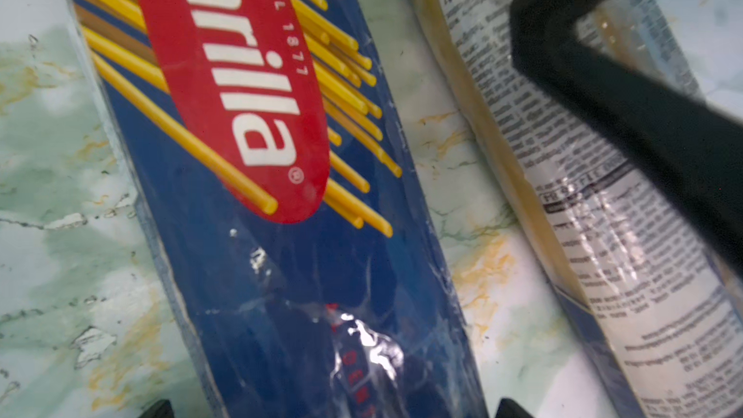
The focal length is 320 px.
How much more forward travel do the fingers need to be level with the white label at (x=657, y=297)?
Answer:
2.1 cm
which direction should the robot hand go, and how much, to face the white label at (x=657, y=297) straight on
Answer:
right by 10.5 cm, up by 2.4 cm
